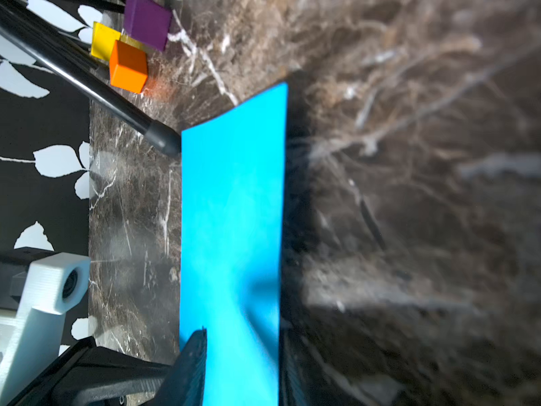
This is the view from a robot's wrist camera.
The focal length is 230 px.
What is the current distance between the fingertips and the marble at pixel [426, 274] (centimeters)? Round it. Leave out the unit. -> 7
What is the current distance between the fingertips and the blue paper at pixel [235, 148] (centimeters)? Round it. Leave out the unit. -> 8
